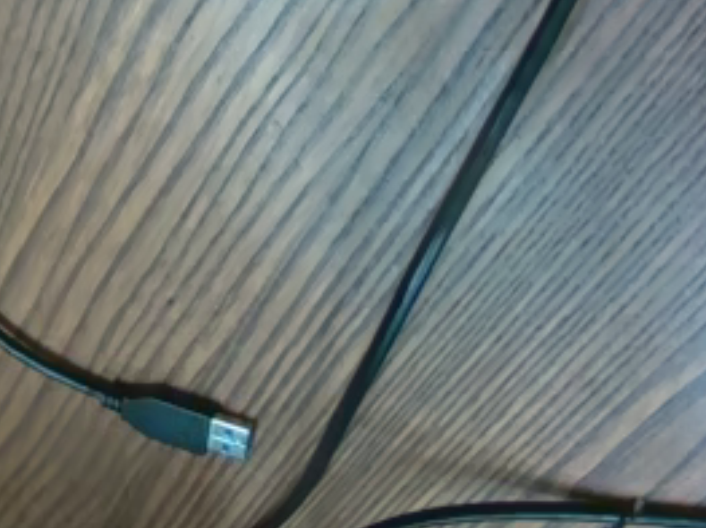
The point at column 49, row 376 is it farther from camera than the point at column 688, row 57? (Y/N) Y.
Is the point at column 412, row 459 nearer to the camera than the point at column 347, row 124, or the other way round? The point at column 347, row 124.
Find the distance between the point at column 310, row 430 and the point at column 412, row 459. 3.0 centimetres.
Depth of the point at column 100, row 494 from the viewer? 28.9 centimetres.
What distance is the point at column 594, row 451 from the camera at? 24.2 centimetres.
